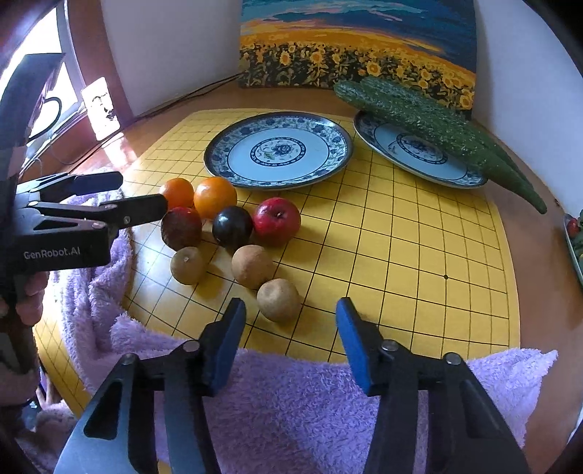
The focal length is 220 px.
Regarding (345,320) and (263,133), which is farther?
(263,133)

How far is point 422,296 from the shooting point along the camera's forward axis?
0.418 ft

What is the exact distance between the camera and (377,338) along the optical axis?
0.265 feet

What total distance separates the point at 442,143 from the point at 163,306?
0.289 metres

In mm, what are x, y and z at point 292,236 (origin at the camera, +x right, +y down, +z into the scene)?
(0, -5, 143)

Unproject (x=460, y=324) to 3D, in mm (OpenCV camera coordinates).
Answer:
(114, 53, 113)

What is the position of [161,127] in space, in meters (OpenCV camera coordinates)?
(-0.235, -0.211, 0.312)

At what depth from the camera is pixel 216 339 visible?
80 mm

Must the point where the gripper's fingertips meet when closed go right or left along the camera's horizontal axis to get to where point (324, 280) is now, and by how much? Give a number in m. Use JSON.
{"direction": "right", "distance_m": 0.019}

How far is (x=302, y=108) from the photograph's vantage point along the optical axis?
29.5cm

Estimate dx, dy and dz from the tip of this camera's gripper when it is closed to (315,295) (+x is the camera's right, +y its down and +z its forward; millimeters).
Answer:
(13, -6, 4)

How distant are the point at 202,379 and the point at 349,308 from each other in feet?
0.238

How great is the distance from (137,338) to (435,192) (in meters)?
0.266

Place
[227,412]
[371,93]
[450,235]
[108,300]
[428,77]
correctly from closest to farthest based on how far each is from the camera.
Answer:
[227,412]
[108,300]
[450,235]
[371,93]
[428,77]

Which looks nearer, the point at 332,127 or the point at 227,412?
the point at 227,412

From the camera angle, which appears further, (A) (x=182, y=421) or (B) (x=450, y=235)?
(B) (x=450, y=235)

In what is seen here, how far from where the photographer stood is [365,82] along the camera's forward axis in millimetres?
248

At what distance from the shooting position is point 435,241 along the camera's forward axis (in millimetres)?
150

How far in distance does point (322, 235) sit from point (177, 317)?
0.375 feet

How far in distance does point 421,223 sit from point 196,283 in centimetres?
17.5

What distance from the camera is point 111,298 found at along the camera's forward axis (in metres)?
0.119

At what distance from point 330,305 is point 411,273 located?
0.202 feet

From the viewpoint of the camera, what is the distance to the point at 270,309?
0.112 meters

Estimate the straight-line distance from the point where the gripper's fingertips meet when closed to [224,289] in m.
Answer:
0.046

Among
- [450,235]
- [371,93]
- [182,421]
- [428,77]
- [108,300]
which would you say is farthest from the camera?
[428,77]

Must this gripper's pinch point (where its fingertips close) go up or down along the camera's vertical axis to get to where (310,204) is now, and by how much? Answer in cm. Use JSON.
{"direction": "up", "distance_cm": 6.9}

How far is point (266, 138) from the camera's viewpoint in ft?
0.753
